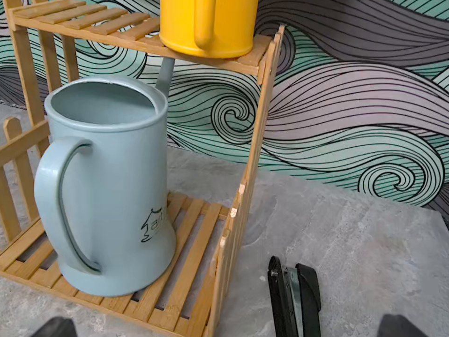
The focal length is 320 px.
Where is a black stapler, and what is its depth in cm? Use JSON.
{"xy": [295, 297], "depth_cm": 39.6}
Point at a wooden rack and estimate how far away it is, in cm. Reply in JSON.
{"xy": [64, 18], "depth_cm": 35.0}
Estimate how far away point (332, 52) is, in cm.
54.9
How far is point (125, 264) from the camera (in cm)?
35.3
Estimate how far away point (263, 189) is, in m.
0.594
